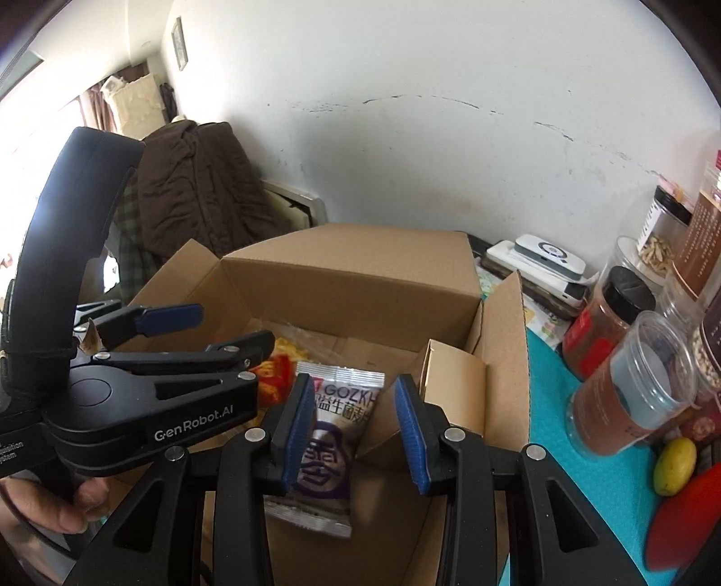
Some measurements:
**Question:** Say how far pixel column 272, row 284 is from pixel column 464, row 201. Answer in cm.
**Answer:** Just about 31 cm.

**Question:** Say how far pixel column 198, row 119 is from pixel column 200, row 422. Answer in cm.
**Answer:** Just about 195 cm.

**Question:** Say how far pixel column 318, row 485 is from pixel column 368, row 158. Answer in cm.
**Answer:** Just about 53 cm.

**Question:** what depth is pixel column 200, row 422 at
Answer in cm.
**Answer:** Its depth is about 8 cm.

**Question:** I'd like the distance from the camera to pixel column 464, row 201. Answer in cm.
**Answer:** Pixel column 464, row 201 sits about 38 cm away.

